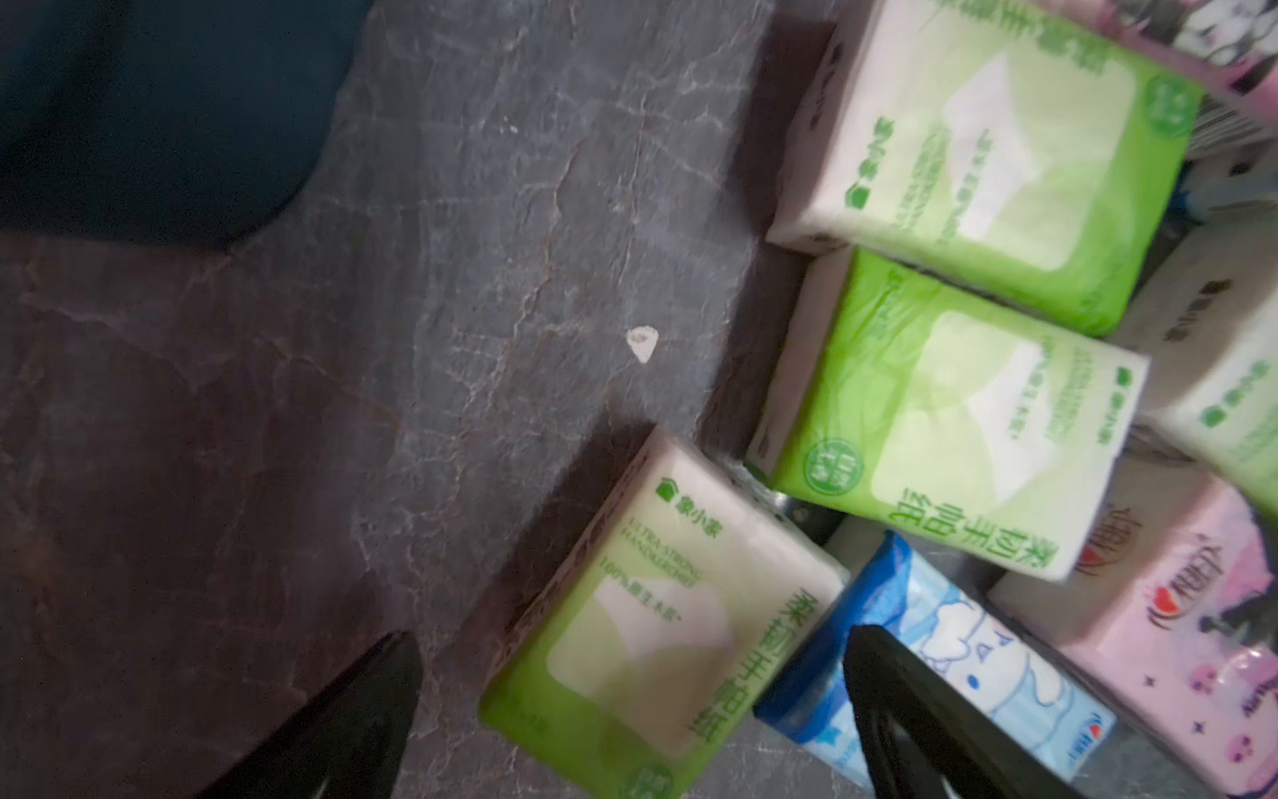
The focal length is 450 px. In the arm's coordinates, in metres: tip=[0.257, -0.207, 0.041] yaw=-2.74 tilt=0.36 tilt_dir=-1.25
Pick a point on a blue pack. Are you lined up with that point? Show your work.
Blue pack: pixel (902, 597)
Spot straight below the gripper: (633, 641)
Offset right in the picture ≈ 0.061 m
Offset up in the picture ≈ 0.007 m
Picture right, in the arm's axes = (cos(yaw), sin(yaw)) = (cos(-2.74), sin(-2.74)) = (-0.920, -0.391)
Picture up, in the arm's axes = (-sin(yaw), cos(yaw)) = (0.391, -0.920)
Move = offset right × picture right + offset up × picture up = 0.061 × (-0.920, -0.391) + 0.007 × (0.391, -0.920) = (-0.053, -0.030) m
New position = tip + move = (0.257, -0.207) + (-0.053, -0.030) = (0.204, -0.237) m
Length of the move = √((-0.053)² + (-0.030)²) = 0.061 m
Lined up (within 0.02 m)? 0.061 ≥ 0.02, so no
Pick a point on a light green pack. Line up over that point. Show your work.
Light green pack: pixel (947, 414)
Spot straight below the gripper: (633, 641)
Offset right in the picture ≈ 0.067 m
Offset up in the picture ≈ 0.047 m
Picture right, in the arm's axes = (cos(yaw), sin(yaw)) = (cos(-2.74), sin(-2.74)) = (-0.920, -0.391)
Picture up, in the arm's axes = (-sin(yaw), cos(yaw)) = (0.391, -0.920)
Move = offset right × picture right + offset up × picture up = 0.067 × (-0.920, -0.391) + 0.047 × (0.391, -0.920) = (-0.043, -0.069) m
New position = tip + move = (0.257, -0.207) + (-0.043, -0.069) = (0.214, -0.276) m
Length of the move = √((-0.043)² + (-0.069)²) = 0.081 m
Lined up already (within 0.02 m)? 0.081 ≥ 0.02, so no
